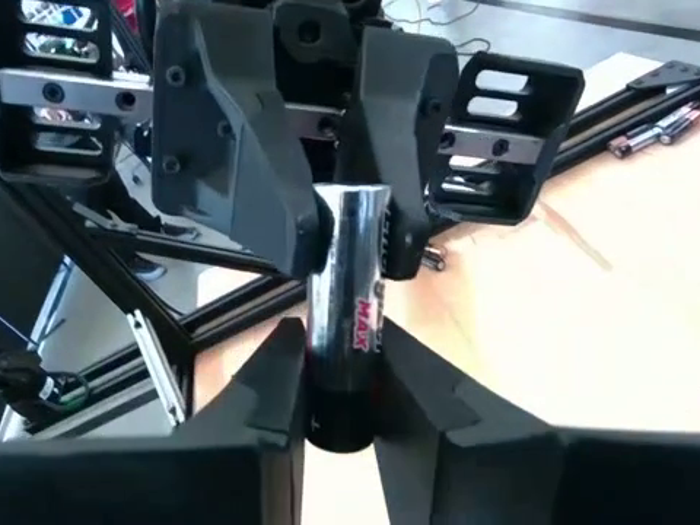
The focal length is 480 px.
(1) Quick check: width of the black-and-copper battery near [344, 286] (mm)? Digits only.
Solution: 13
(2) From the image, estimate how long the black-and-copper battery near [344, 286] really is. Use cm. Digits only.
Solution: 4.9
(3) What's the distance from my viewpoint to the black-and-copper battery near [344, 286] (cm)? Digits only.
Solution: 8.3
